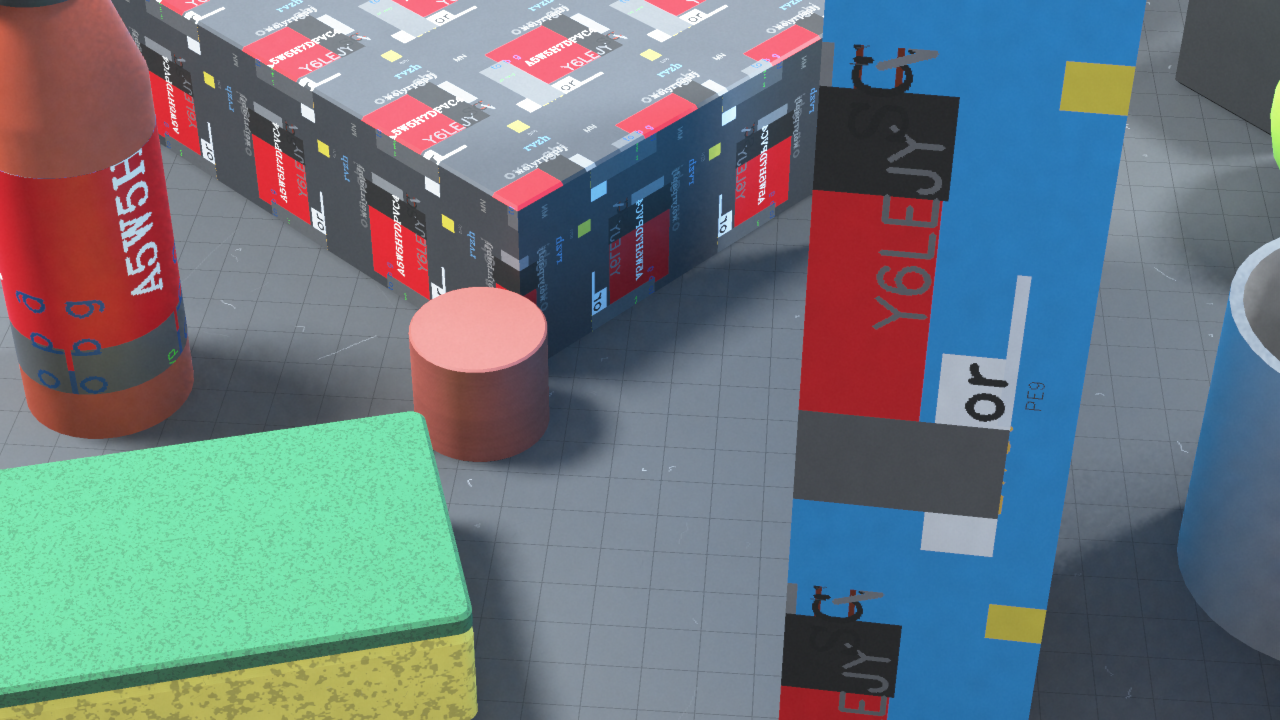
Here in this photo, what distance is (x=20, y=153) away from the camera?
54.2 centimetres

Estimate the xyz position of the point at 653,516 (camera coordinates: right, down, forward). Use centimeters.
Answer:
(0.3, 3.9, 57.5)

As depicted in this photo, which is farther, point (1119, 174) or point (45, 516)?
point (1119, 174)

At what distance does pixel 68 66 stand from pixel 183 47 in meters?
0.134

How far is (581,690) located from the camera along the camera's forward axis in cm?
52.9

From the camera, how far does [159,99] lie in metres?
0.690

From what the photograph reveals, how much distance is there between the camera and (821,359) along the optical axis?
44.8 centimetres

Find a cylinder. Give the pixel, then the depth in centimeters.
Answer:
[480,373], 57.1 centimeters

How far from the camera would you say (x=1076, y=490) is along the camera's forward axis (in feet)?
1.914

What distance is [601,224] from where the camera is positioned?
0.613 m

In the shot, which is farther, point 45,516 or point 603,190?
point 603,190

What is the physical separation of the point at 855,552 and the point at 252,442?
152mm

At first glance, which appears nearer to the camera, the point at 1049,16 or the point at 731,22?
the point at 1049,16

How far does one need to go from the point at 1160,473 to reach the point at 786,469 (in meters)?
0.096

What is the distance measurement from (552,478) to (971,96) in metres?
0.211

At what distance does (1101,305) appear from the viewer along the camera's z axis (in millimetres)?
644

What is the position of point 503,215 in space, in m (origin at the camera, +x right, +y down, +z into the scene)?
(-0.035, -0.037, 0.589)

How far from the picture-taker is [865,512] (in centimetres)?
47.1
